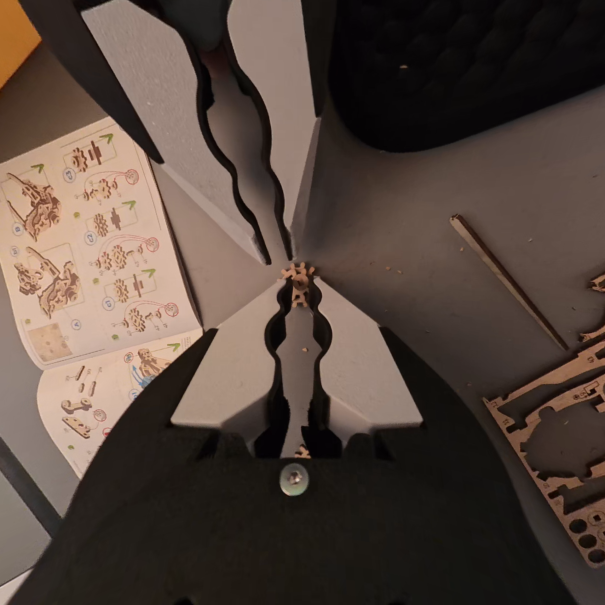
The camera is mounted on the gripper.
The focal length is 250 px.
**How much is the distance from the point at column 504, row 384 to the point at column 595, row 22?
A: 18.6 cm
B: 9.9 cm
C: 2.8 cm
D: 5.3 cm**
A

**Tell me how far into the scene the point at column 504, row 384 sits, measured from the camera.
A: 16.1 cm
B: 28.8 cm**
A

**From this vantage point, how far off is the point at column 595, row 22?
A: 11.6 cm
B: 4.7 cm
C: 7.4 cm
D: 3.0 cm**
A

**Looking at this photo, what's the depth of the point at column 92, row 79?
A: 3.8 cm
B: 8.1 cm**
B

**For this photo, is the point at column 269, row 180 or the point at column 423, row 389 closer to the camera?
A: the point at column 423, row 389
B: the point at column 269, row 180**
A

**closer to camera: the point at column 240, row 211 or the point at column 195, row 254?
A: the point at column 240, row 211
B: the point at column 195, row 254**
A

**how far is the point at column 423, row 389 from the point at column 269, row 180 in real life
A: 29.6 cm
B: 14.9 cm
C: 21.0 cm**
B

